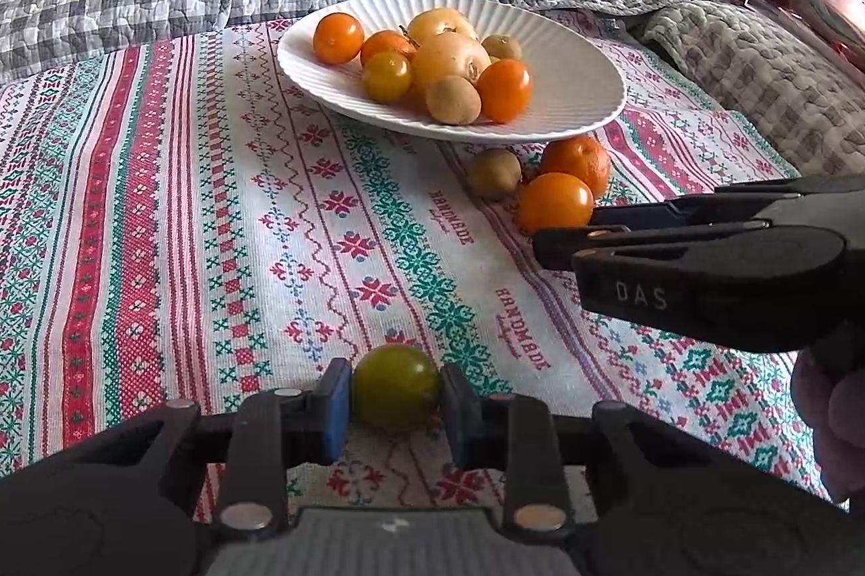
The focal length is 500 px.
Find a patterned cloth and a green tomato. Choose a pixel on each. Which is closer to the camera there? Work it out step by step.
Patterned cloth: at (143, 236), depth: about 20.9 cm
Green tomato: at (397, 387), depth: about 14.0 cm
Comparison: 14.0 < 20.9
Closer to the camera: green tomato
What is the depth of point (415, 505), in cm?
14.0
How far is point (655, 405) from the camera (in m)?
0.168
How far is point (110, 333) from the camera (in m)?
0.171
